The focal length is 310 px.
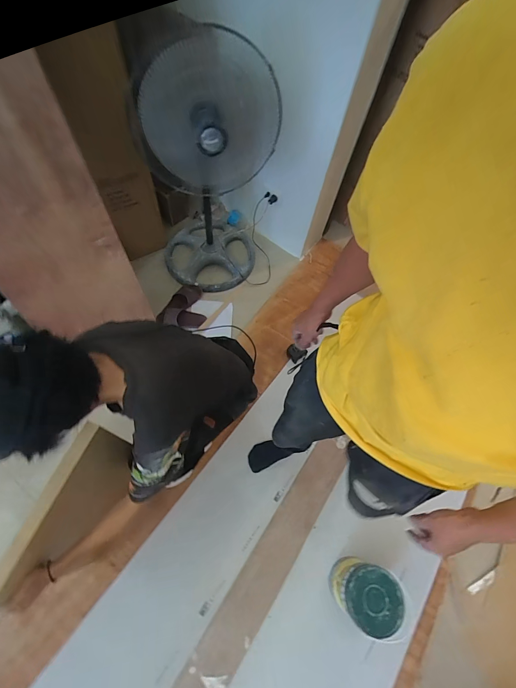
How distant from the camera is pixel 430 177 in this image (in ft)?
0.715

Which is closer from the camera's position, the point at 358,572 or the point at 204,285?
the point at 358,572

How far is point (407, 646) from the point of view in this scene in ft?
3.293

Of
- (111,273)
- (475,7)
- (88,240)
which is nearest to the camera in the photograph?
(475,7)

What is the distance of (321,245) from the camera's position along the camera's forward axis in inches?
73.22

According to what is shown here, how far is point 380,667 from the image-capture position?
96.8 cm

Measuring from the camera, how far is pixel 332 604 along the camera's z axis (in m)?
1.041

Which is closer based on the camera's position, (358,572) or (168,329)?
(168,329)

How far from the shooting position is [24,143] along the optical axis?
823 millimetres

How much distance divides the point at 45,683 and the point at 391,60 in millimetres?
2283

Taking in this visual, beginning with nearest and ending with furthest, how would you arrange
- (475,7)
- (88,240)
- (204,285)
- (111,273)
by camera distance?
1. (475,7)
2. (88,240)
3. (111,273)
4. (204,285)

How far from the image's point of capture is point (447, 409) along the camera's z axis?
11.87 inches

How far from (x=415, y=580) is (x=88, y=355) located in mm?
1276

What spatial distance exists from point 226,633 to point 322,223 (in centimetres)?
178.1

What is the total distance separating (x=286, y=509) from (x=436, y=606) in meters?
0.580

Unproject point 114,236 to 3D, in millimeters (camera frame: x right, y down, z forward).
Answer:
(-510, -384, 1114)

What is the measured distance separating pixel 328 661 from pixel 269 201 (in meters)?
1.826

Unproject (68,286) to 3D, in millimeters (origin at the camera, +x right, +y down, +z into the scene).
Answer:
(-694, -210, 1146)

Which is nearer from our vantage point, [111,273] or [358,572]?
[358,572]

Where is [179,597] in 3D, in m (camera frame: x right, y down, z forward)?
(-0.253, 0.820, 1.012)

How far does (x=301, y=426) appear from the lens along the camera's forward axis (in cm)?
75.6

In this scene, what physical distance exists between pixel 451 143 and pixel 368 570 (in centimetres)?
111.8

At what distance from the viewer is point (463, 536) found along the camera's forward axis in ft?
1.564
